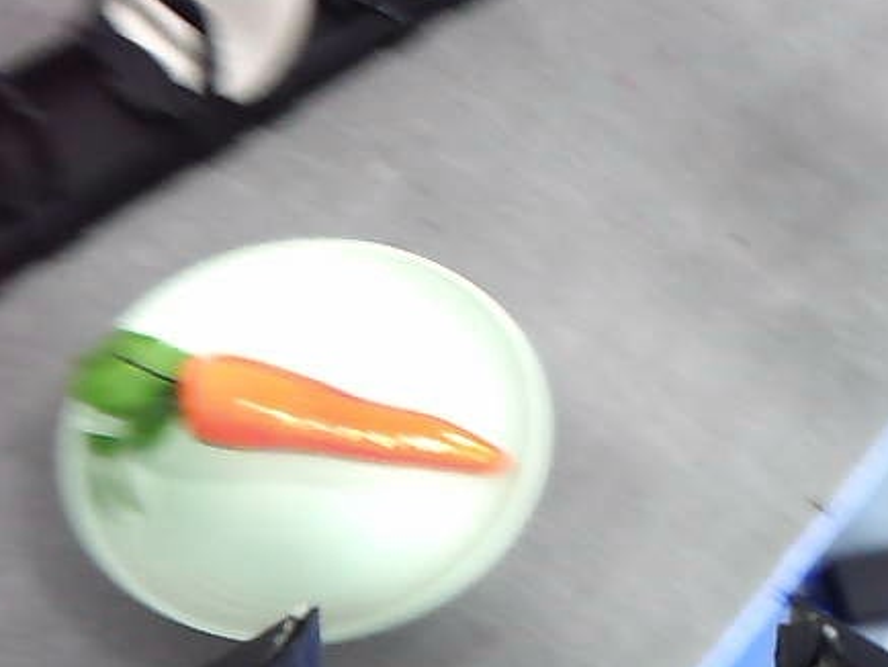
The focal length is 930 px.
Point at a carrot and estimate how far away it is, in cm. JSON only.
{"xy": [240, 404], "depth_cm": 40.1}
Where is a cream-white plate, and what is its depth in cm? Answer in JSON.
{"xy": [226, 539], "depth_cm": 39.9}
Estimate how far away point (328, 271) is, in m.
0.459
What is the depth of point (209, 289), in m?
0.442
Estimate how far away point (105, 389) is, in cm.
38.9
